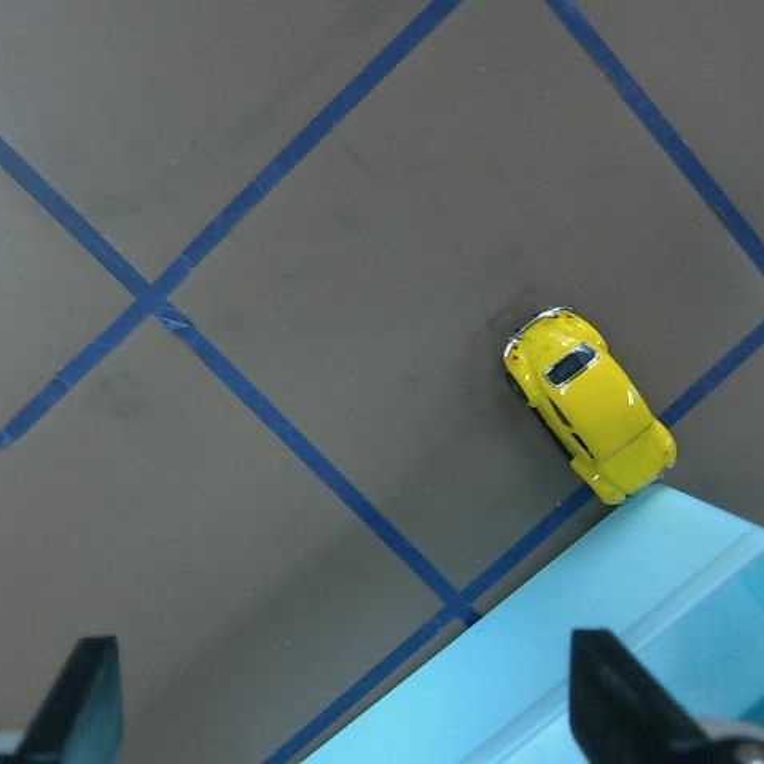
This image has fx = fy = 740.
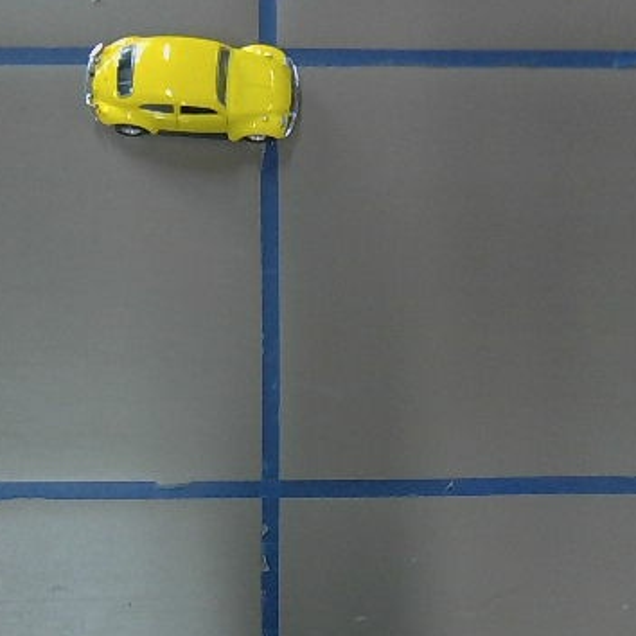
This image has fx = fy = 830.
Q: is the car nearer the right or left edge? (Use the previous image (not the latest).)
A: Right.
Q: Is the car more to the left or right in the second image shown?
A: Left.
